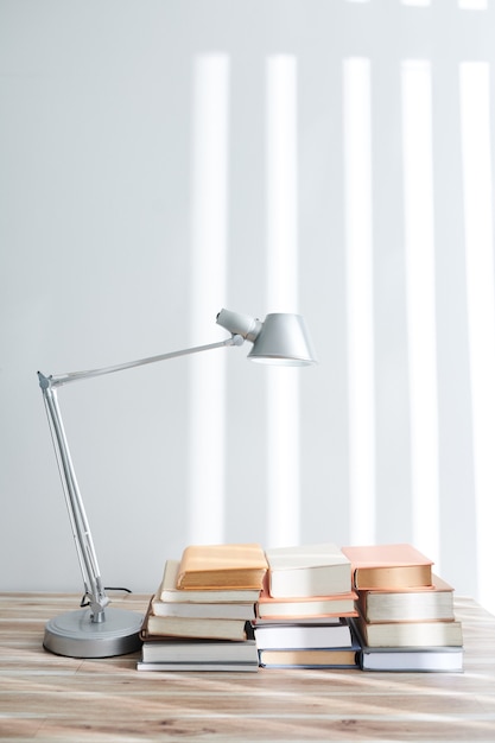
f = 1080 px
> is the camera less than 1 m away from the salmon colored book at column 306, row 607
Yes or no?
no
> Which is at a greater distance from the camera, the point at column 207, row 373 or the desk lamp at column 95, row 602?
the point at column 207, row 373
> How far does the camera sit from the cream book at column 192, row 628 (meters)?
1.856 m
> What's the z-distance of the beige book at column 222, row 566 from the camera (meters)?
1.888 m
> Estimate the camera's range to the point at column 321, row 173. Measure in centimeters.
247.2 cm
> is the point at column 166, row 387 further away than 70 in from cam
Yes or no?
yes
